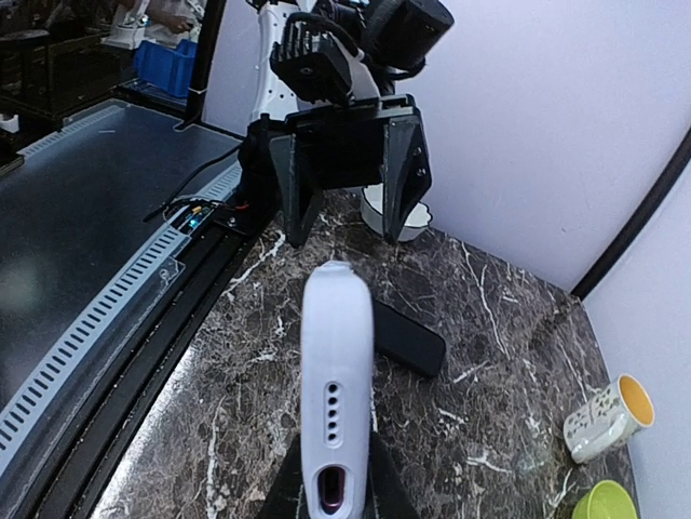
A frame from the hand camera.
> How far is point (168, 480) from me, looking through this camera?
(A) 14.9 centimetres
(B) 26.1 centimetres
B
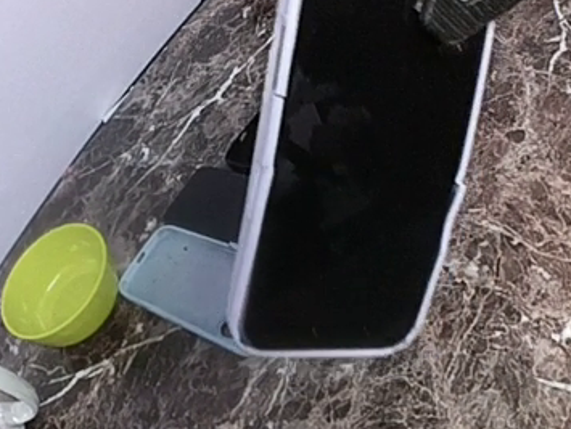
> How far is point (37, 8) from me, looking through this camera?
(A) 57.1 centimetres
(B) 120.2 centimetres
A
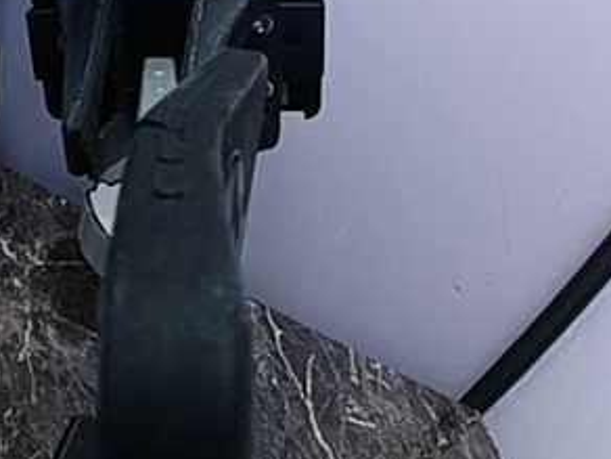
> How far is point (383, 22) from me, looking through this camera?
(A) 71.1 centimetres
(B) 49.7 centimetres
A
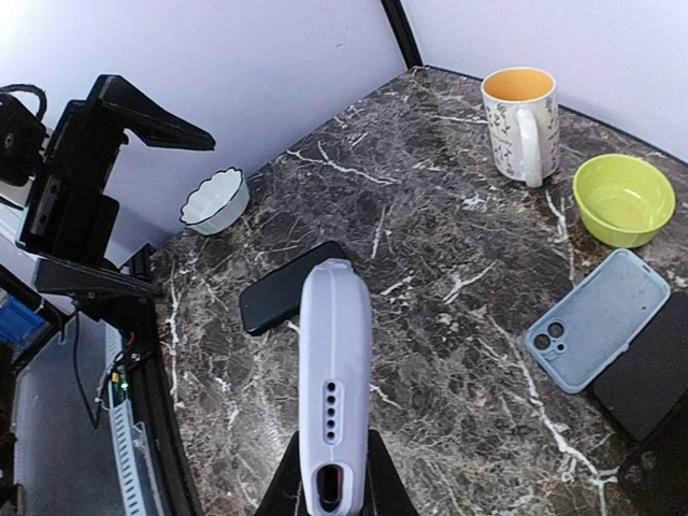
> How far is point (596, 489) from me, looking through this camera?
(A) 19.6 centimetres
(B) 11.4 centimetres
A
